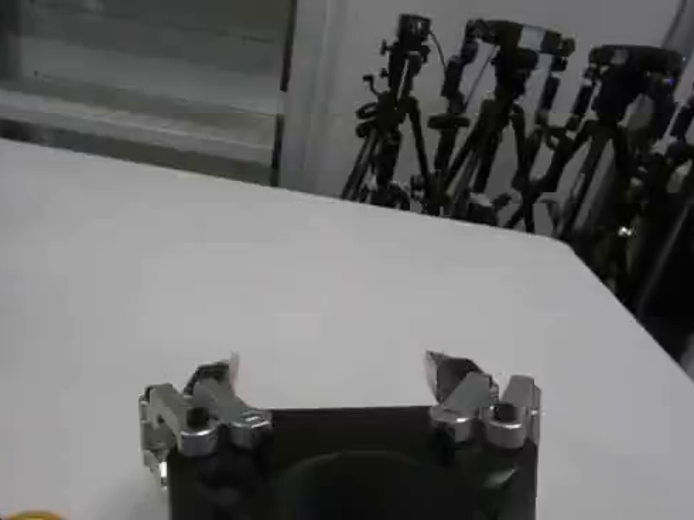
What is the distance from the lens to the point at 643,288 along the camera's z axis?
1.224 m

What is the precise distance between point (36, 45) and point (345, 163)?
1006 mm

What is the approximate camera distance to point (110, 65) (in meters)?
1.374

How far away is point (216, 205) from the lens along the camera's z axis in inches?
22.33

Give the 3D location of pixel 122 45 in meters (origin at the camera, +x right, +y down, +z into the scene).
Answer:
(-0.664, -0.631, 1.351)

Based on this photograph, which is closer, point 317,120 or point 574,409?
point 574,409

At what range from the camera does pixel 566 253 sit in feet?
2.050

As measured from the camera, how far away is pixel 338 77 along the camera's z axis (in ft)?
4.875

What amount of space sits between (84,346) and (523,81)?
44.74 inches

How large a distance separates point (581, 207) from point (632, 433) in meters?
0.987

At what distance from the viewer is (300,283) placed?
0.435 meters

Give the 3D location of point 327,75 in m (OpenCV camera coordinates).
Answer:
(-0.065, -0.578, 1.478)

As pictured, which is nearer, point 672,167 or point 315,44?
point 672,167

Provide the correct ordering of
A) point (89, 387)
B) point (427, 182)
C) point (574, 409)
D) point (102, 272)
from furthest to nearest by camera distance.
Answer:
point (427, 182), point (102, 272), point (574, 409), point (89, 387)

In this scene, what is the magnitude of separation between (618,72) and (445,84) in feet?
1.337

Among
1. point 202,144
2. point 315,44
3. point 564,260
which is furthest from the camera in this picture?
point 315,44

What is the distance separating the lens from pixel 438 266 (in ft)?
1.706

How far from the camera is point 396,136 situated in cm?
109.5

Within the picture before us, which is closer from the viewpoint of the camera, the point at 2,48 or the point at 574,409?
the point at 574,409

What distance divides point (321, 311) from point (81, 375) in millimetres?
187

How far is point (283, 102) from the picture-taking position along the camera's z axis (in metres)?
0.948

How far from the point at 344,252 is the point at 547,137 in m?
1.027

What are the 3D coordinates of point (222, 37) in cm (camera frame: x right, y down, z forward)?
(-35.8, -63.6, 132.9)
